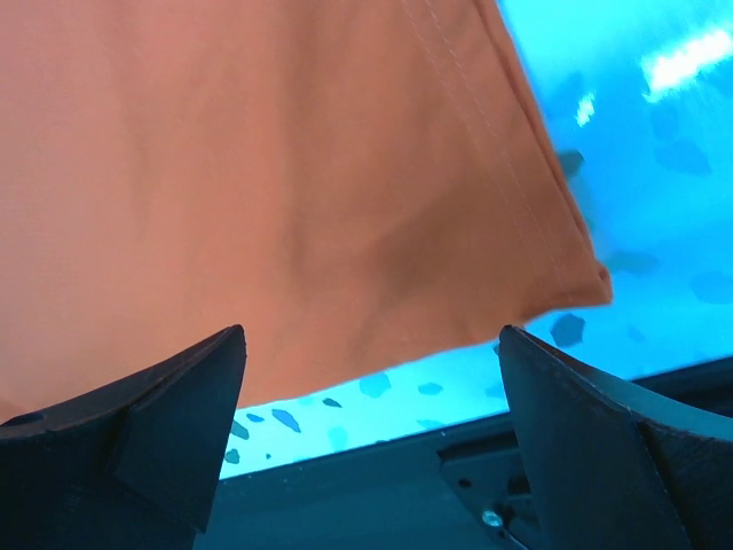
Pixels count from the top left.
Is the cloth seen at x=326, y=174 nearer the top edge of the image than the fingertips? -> Yes.
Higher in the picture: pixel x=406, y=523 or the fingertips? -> The fingertips.
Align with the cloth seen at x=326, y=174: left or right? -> Left.
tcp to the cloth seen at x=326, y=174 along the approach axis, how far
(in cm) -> 5.4 centimetres.
